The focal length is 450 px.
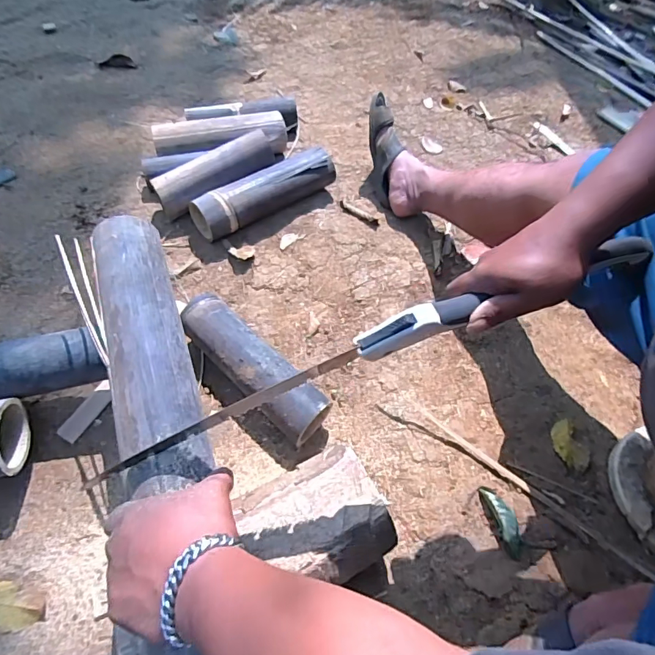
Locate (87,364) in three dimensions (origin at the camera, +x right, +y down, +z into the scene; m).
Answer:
(-0.311, 0.046, 0.580)

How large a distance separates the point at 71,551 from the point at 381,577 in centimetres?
37.7

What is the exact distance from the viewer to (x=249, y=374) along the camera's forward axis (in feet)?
2.112

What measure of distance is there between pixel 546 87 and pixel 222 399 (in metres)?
1.401

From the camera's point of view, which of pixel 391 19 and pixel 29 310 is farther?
pixel 391 19

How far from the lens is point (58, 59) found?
1334 mm

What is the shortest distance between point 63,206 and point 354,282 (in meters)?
0.641

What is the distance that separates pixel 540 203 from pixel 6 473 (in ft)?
2.525

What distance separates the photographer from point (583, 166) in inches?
22.67

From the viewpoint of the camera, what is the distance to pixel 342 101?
127.3 cm

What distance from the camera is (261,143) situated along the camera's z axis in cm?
90.0

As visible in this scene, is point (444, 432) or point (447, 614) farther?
point (444, 432)

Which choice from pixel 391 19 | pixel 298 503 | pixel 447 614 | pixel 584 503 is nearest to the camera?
pixel 298 503

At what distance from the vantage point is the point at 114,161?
104.4 cm

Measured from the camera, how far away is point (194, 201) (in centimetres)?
83.3

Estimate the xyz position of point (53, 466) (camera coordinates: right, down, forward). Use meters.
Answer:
(-0.371, 0.185, 0.615)

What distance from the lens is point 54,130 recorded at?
3.582ft

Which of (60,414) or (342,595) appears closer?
(342,595)

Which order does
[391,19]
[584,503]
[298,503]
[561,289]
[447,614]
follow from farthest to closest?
[391,19] > [584,503] > [447,614] > [298,503] > [561,289]

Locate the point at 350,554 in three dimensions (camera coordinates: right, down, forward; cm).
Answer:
(2.4, 23.6, 48.9)

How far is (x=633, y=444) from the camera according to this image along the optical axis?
0.670 metres

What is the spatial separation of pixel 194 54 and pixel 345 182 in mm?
858

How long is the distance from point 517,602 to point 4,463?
0.633 meters
